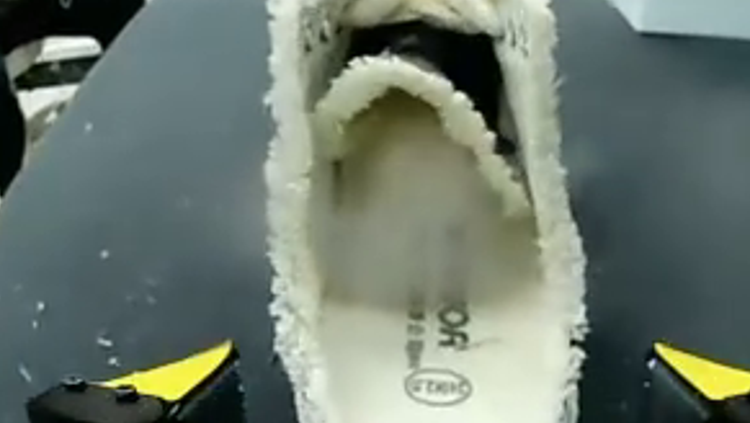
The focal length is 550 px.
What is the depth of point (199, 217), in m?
0.212
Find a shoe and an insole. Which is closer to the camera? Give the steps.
Shoe: pixel (426, 251), depth ≈ 17.1 cm
Insole: pixel (442, 352), depth ≈ 14.5 cm
Comparison: 14.5 < 17.1
Answer: insole
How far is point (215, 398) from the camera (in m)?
0.092
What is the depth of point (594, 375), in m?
0.167
